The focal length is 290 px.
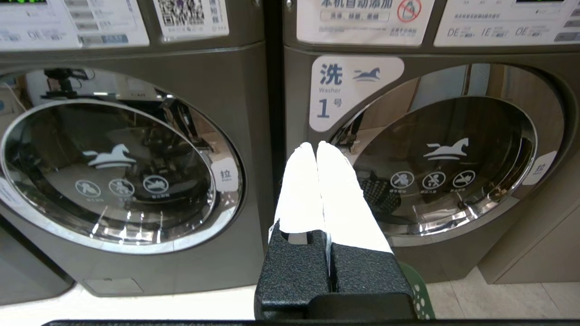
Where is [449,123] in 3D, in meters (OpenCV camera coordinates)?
(0.320, -0.079, 0.592)

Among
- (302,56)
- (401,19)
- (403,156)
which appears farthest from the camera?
(403,156)

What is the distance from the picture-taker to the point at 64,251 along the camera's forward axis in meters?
0.822

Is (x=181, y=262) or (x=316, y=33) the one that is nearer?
(x=316, y=33)

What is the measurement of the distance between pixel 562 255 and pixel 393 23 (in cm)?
109.3

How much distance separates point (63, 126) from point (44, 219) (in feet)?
0.946

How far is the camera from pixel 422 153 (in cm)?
64.0

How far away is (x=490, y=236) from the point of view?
91.2 centimetres

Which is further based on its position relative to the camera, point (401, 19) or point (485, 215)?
point (485, 215)

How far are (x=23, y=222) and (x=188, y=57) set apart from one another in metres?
0.634

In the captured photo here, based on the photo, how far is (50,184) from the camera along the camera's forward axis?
2.128 feet

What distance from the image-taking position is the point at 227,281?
1025 mm

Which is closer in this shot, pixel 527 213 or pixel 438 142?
pixel 438 142

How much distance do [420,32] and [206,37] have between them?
33.0 centimetres

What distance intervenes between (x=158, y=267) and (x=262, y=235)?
343 mm

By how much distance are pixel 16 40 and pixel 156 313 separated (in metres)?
0.904

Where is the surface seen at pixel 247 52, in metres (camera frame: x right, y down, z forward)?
(-0.073, -0.186, 0.497)

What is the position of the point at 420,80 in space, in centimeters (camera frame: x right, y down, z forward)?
(22.1, -14.2, 50.4)

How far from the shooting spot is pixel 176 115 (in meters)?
0.561

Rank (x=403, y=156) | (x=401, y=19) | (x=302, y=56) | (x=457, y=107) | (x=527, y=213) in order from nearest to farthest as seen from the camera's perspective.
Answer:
1. (x=401, y=19)
2. (x=302, y=56)
3. (x=457, y=107)
4. (x=403, y=156)
5. (x=527, y=213)

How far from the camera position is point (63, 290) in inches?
40.93

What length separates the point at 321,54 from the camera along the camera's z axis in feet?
1.551

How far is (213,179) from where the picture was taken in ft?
2.221
